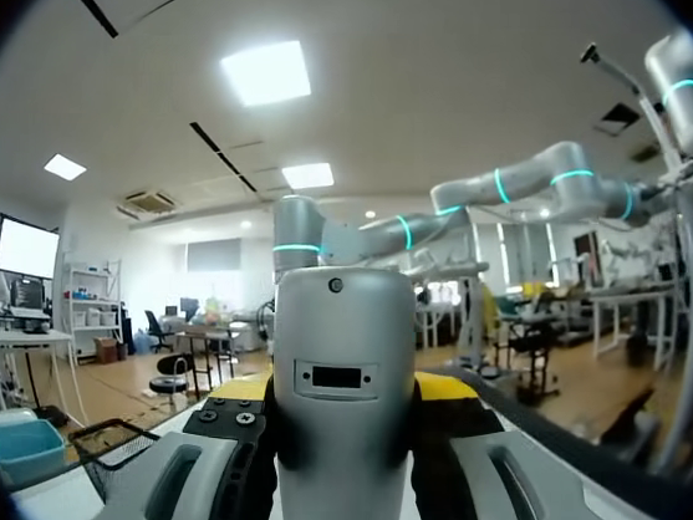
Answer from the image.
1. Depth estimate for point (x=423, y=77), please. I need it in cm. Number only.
171
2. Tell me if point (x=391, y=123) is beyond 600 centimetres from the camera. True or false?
False
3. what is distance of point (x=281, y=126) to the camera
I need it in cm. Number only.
228
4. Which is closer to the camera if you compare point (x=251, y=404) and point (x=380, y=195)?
point (x=251, y=404)
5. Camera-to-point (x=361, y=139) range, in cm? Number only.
264
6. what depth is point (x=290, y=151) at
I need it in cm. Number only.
274
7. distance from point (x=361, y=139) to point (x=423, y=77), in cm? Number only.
106
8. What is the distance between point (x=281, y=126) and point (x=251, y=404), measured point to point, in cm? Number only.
265
